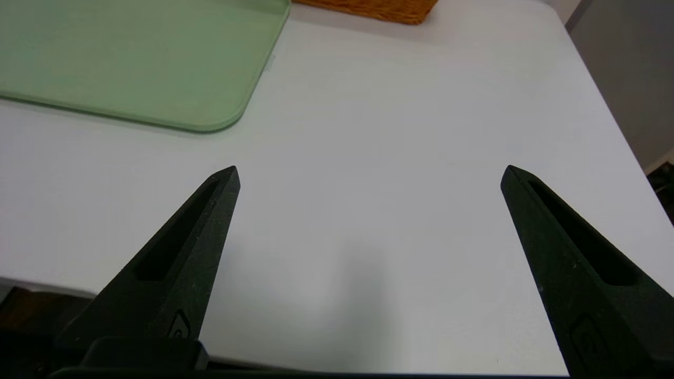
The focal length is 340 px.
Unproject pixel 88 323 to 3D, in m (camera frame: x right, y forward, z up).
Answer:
(-0.045, 0.061, -0.024)

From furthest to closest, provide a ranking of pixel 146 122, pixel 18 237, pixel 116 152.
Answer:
1. pixel 146 122
2. pixel 116 152
3. pixel 18 237

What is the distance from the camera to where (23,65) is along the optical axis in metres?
0.317

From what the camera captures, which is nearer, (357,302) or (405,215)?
(357,302)

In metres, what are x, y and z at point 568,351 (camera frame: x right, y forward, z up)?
(0.053, 0.079, -0.037)

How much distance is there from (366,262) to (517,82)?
12.31 inches

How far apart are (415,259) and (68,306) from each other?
222 mm

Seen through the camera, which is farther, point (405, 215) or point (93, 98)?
point (93, 98)

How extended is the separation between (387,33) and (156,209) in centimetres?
35.0

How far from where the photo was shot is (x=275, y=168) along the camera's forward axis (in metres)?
0.284

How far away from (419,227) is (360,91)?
16.9cm

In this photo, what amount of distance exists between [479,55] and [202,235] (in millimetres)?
450

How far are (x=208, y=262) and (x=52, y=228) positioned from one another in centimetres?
21.1

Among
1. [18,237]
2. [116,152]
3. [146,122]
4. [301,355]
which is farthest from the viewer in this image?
[146,122]

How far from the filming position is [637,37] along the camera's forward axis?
61.0cm

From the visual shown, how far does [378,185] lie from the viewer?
286 millimetres

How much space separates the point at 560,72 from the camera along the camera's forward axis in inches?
17.14

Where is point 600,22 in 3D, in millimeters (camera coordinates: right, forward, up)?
(487, 633, 317)

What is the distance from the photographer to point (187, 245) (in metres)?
0.081

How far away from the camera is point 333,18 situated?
445 millimetres

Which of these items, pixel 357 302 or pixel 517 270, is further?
pixel 517 270

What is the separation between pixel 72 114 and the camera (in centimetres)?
29.1

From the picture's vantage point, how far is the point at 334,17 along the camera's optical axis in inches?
17.60
